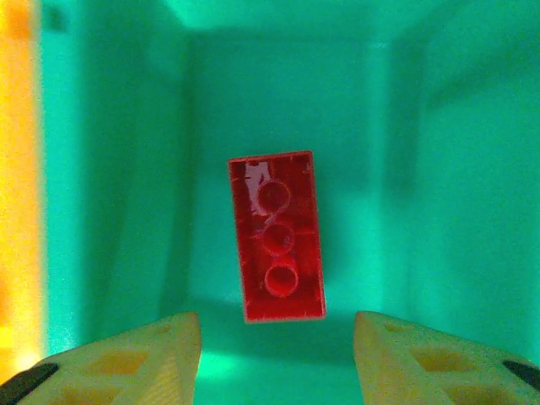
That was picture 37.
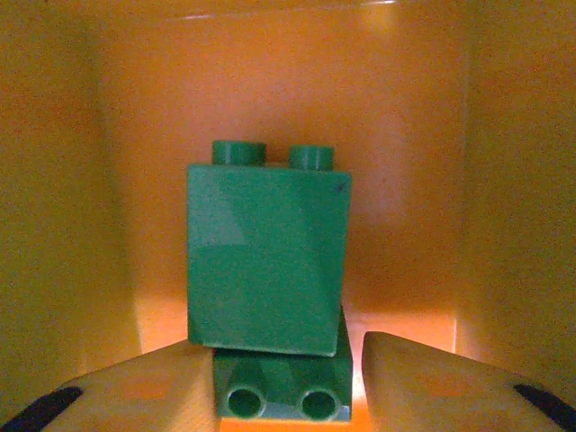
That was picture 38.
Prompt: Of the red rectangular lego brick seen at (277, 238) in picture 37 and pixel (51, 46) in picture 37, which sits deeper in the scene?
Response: The red rectangular lego brick seen at (277, 238) in picture 37 is deeper.

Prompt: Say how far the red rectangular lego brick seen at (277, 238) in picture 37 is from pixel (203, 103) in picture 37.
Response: They're about 0.067 meters apart.

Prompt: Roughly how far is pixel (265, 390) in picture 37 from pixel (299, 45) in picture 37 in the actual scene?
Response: I get 0.155 meters.

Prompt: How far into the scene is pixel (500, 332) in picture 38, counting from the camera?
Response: 0.087 meters from the camera.

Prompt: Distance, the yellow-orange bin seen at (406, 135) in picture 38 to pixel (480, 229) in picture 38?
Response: Somewhere around 0.031 meters.

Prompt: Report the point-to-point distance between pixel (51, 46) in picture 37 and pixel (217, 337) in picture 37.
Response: Roughly 0.130 meters in a straight line.

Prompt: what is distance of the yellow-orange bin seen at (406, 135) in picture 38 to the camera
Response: Roughly 0.093 meters from the viewpoint.

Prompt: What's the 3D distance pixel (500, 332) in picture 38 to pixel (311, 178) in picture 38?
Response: 0.064 meters or so.

